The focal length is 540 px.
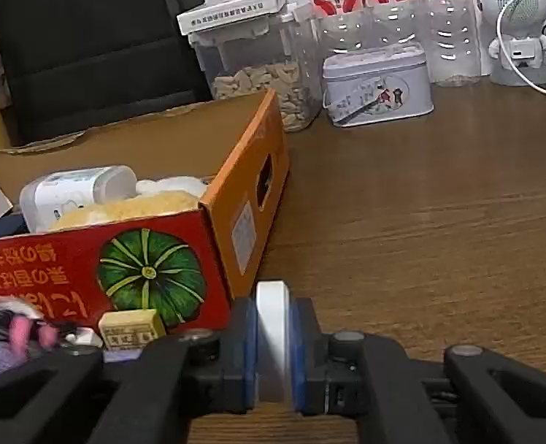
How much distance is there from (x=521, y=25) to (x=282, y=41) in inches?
10.49

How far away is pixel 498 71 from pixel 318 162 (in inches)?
10.57

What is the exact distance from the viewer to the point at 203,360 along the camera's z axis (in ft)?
0.323

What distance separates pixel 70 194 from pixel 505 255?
27.4 centimetres

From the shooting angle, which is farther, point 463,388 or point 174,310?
point 174,310

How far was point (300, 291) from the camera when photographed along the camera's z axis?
0.299m

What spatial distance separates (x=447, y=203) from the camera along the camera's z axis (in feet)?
1.141

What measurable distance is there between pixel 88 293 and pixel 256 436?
0.125 m

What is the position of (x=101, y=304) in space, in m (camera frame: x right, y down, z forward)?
(-0.092, 0.045, 0.281)

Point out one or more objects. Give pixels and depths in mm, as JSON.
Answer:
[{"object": "worktop", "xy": [525, 239], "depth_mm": 285}, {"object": "white disc", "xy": [271, 344], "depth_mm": 113}]

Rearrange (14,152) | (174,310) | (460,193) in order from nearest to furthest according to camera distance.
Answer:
(174,310) < (460,193) < (14,152)

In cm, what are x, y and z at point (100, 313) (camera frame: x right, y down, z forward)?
(-9.4, 5.1, 28.5)

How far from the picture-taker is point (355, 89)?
521 millimetres

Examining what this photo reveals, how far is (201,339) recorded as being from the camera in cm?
10.2

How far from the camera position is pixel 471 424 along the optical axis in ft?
0.248

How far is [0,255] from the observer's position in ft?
0.906

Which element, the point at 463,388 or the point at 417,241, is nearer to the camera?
the point at 463,388

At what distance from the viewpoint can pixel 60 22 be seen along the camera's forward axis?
1.895ft
